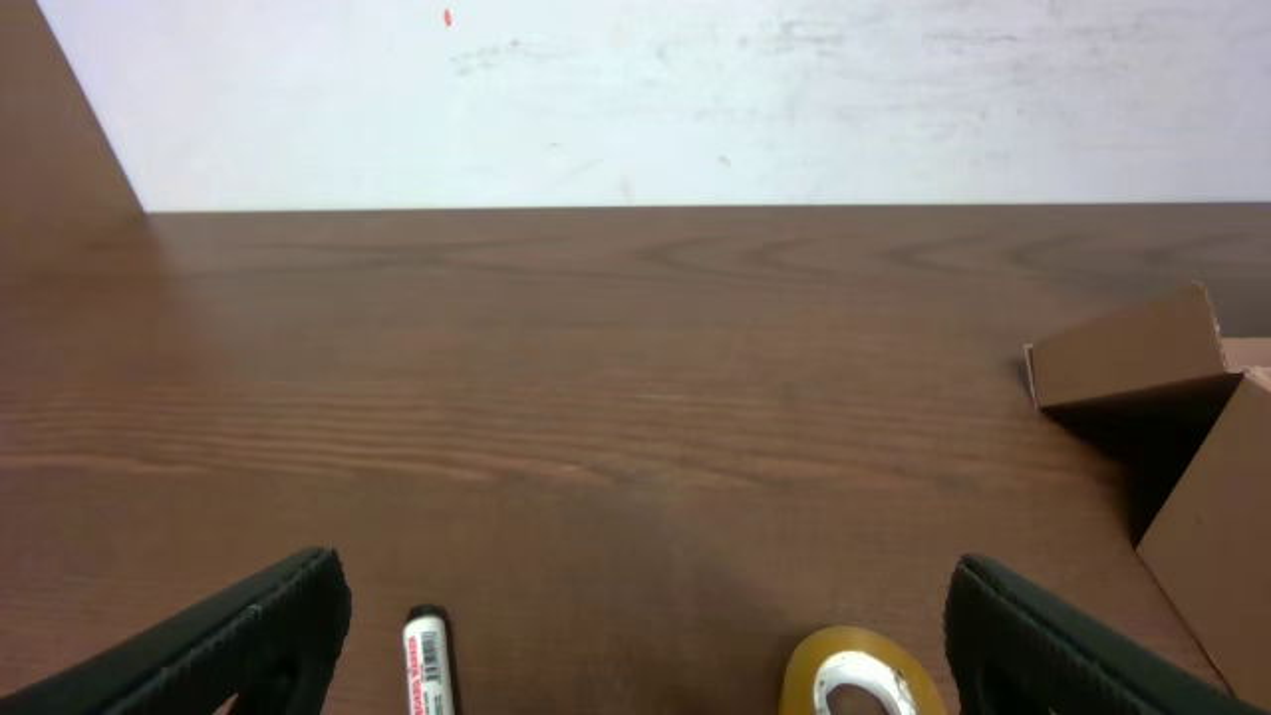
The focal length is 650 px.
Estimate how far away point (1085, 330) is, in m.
0.322
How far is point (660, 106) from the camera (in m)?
0.549
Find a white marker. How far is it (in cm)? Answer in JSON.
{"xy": [425, 636], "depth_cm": 25.0}
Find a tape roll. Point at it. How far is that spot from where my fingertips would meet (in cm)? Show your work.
Where the fingertips would meet: pixel (634, 587), depth ≈ 9.5 cm
Tape roll: pixel (848, 666), depth ≈ 22.9 cm
Forward = object depth - fingertip depth = 22.9 - 9.5 = 13.4 cm
Right of the fingertips ≈ 7.5 cm
Down from the fingertips ≈ 7.6 cm
Total distance = √(forward² + right² + down²) = √(13.4² + 7.5² + 7.6²) = 17.1 cm
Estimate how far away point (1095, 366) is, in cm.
31.0
